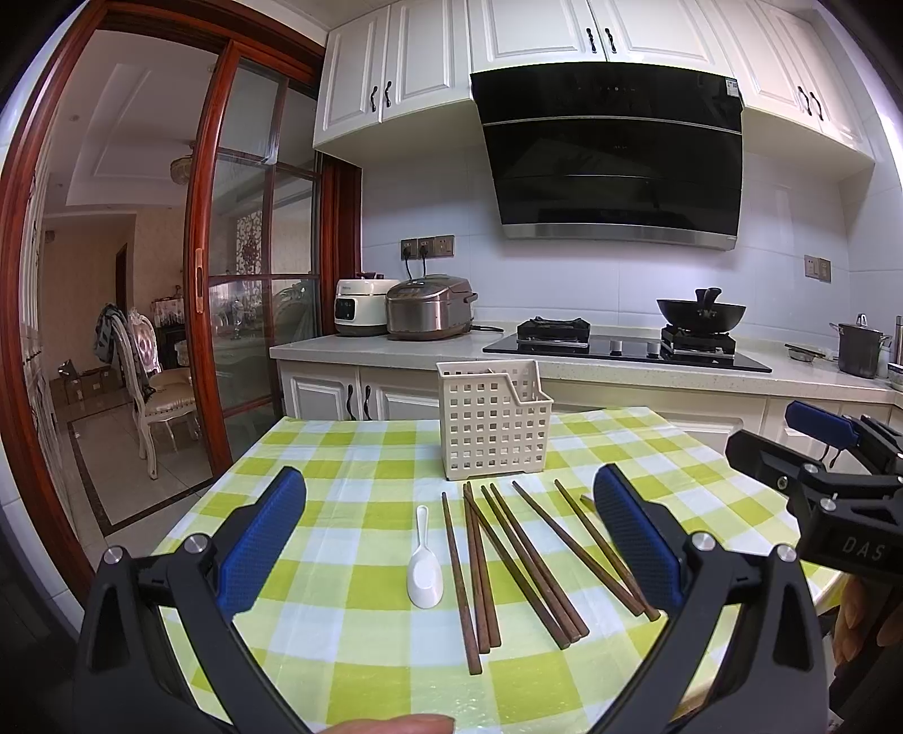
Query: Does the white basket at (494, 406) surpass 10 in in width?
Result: no
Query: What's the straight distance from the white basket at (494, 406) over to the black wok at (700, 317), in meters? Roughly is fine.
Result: about 0.73 m
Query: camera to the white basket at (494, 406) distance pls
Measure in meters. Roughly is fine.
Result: about 0.43 m
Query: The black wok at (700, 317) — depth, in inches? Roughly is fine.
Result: about 30 in
